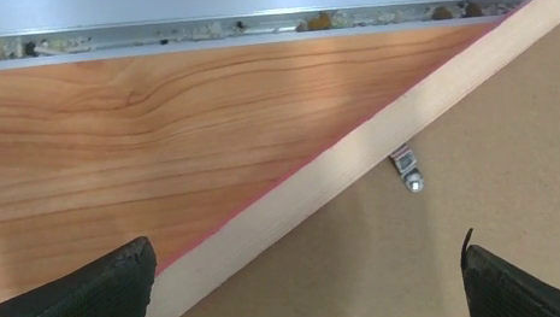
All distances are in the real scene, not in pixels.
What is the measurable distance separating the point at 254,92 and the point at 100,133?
0.175ft

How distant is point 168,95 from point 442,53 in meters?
0.11

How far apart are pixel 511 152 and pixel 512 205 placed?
2.2cm

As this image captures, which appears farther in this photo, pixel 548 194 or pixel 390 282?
pixel 548 194

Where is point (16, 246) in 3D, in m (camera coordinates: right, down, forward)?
(-0.080, 0.027, 0.161)

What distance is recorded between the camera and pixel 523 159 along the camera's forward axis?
20.8 cm

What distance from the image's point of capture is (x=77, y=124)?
170 mm

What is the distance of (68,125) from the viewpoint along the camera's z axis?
6.67 inches

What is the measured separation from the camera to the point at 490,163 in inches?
8.04

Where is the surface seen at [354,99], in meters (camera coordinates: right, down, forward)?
(0.028, -0.022, 0.196)

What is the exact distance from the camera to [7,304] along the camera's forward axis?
98mm

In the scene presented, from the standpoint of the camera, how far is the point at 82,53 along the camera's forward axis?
0.607 feet

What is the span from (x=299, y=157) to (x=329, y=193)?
0.02 m

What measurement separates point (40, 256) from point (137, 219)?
31 millimetres

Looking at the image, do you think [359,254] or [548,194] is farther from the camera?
[548,194]

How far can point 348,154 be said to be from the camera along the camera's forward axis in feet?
0.57

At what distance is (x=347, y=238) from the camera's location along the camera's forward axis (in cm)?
18.5

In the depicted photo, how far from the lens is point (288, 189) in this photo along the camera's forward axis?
168 mm

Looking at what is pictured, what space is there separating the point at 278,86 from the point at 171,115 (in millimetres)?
39

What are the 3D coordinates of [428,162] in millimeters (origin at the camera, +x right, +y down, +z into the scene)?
(57, 1, 196)

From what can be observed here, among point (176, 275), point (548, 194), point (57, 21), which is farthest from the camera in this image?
point (548, 194)

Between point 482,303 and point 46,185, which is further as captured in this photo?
point 46,185

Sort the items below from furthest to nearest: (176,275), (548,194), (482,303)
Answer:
(548,194), (176,275), (482,303)
